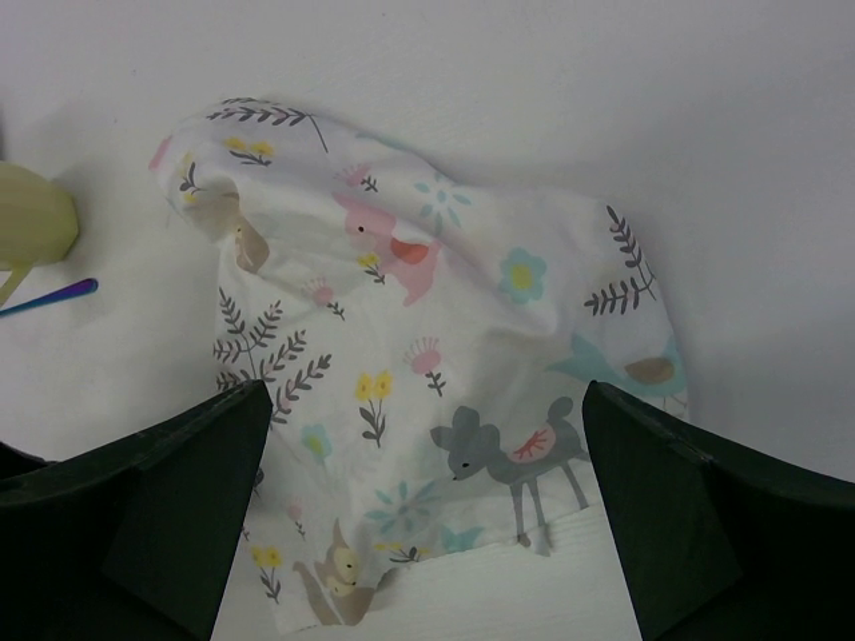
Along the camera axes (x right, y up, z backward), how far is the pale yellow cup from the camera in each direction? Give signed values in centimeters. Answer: (-27.2, 7.4, -36.6)
